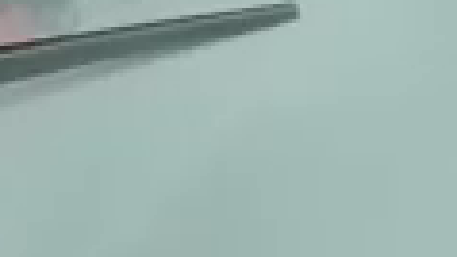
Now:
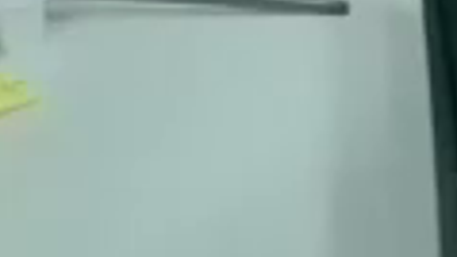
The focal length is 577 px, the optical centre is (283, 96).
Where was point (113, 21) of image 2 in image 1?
[21, 104]
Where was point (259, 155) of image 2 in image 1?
[258, 246]
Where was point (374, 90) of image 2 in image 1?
[362, 109]
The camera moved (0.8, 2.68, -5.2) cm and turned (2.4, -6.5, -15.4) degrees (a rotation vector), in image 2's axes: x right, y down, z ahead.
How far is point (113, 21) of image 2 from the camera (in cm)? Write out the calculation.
Match in image 1: (21, 104)
Lens distortion: too large to triangulate
Depth by eye ≈ 28.7 cm
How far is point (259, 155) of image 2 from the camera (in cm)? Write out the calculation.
Match in image 1: (258, 246)
Lens distortion: small
Corrected for the turn = (258, 246) rotated by (-2.4, 6.5, 15.4) degrees = (280, 268)
Shift in y = 268 - 155 = 113 px
Pixels from centre = 268 - 96 = 172 px
Depth = (focal length * move down - pixels from centre * move ahead) / shift = (577 * 2.68 - 172 * (-5.2)) / 113 = (1546.36 - (-894.4)) / 113 = 2440.76 / 113 = 21.6 cm
